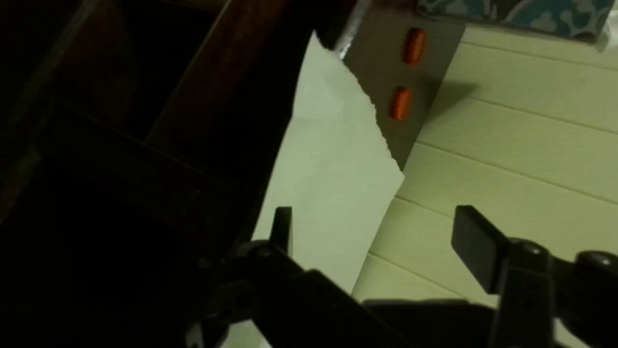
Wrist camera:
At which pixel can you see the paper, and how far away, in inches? (333, 145), 9 inches
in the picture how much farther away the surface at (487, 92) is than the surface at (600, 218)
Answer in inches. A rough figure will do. Around 3 inches, I think.
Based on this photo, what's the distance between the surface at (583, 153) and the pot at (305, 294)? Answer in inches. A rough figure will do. I can't answer that: there isn't a pot in the photo.
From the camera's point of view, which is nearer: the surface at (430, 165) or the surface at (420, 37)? Pretty sure it's the surface at (420, 37).
